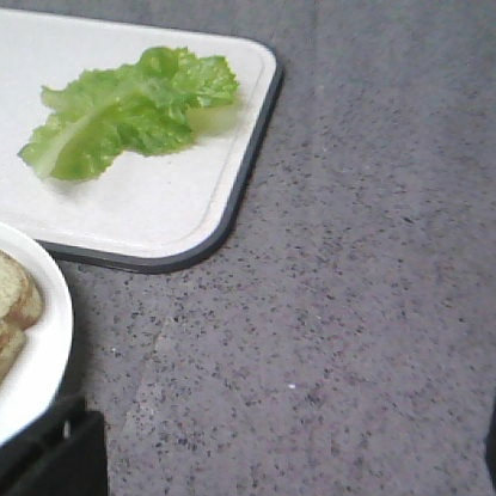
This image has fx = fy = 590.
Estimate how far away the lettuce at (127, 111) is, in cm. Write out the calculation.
Actual size ≈ 14.5 cm
Endpoints: (20, 149), (233, 74)
Apparent size = √((233 − 20)² + (149 − 74)²) = 226 px
Depth = focal length × actual size ÷ apparent size = 590 × 14.5 ÷ 226 = 37.9 cm
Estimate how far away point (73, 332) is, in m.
0.303
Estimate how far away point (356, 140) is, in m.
0.406
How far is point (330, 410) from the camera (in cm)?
28.0
